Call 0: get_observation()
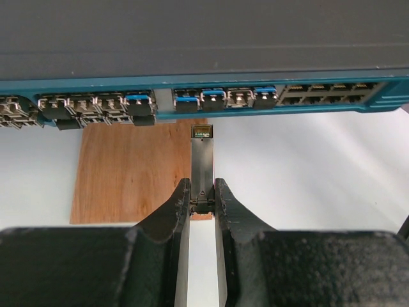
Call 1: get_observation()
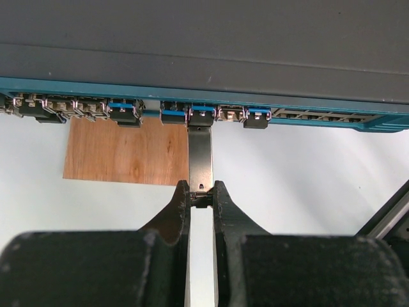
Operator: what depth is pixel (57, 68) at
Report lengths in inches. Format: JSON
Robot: {"answer_in": 4.4}
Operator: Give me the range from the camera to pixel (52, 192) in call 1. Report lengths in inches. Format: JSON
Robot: {"answer_in": 15.3}
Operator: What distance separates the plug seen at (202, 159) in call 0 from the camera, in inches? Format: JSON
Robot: {"answer_in": 5.7}
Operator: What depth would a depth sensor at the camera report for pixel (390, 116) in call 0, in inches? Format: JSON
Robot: {"answer_in": 20.3}
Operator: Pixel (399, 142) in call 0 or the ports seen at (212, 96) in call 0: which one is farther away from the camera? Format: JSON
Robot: {"answer": "pixel (399, 142) in call 0"}
